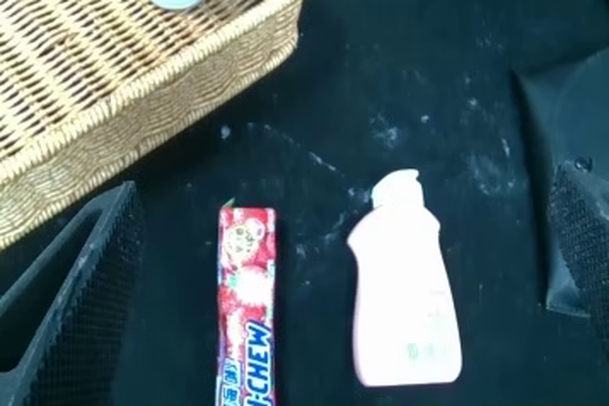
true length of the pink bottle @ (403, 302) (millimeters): 115
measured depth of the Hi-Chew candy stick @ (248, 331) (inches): 10.8
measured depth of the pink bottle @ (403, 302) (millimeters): 280
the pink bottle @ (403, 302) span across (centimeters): 4.7
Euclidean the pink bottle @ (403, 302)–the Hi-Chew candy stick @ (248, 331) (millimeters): 80
